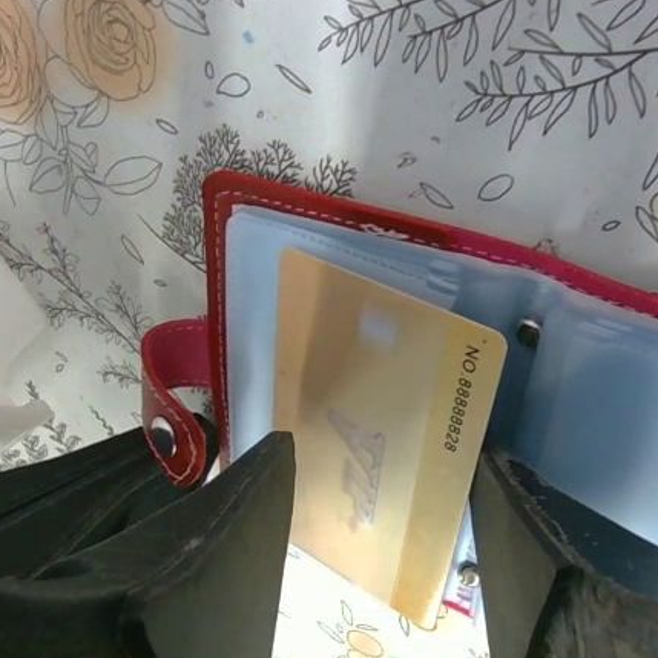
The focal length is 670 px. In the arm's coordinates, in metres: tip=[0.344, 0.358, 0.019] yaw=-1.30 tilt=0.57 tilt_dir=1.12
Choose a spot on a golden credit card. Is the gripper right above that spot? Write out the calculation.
Golden credit card: pixel (388, 367)
Spot straight below the gripper: (379, 448)
Offset right in the picture ≈ 0.003 m
Offset up in the picture ≈ 0.022 m
Picture right, in the arm's axes = (cos(yaw), sin(yaw)) = (cos(-1.30), sin(-1.30)) = (0.267, -0.964)
Picture up, in the arm's axes = (-sin(yaw), cos(yaw)) = (0.964, 0.267)
Move = offset right * picture right + offset up * picture up = 0.003 * (0.267, -0.964) + 0.022 * (0.964, 0.267) = (0.022, 0.003) m
Goal = tip + move = (0.344, 0.358) + (0.022, 0.003) = (0.366, 0.361) m
Distance to move = sqrt(0.022^2 + 0.003^2) = 0.022 m
Lined up (within 0.02 m)? 0.022 >= 0.02, so no
